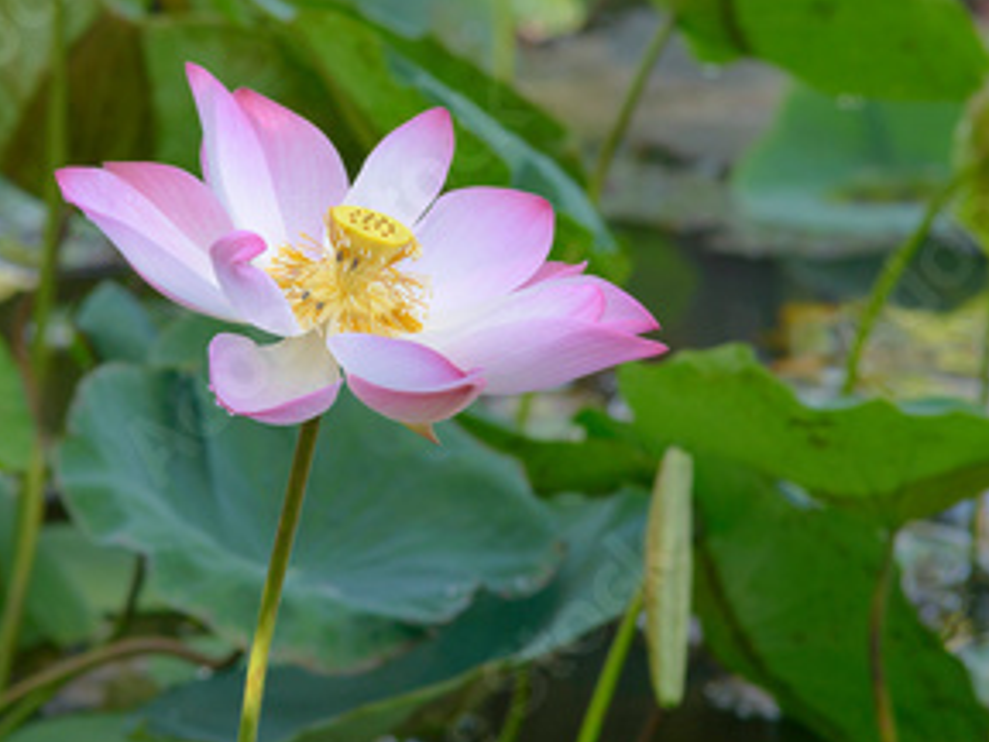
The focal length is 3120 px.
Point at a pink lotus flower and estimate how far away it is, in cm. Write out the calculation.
Pixel: (355, 266)
Edge pixels: (60, 176), (664, 348)
Size in the image = √((664 - 60)² + (348 - 176)²) = 628 px
True size ≈ 20.8 cm
Depth = focal length × true size / size in the image = 3120 × 20.8 / 628 = 103.3 cm
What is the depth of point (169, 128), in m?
1.540
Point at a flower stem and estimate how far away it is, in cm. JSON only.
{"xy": [49, 273], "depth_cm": 153.7}
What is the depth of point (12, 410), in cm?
145.1
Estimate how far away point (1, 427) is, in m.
1.445
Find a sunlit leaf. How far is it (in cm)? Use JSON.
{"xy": [849, 434], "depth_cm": 126.3}
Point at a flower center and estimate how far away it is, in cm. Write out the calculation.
Pixel: (355, 276)
Edge pixels: (269, 262), (427, 290)
Size in the image = √((427 - 269)² + (290 - 262)²) = 160 px
True size ≈ 5.3 cm
Depth = focal length × true size / size in the image = 3120 × 5.3 / 160 = 103.3 cm
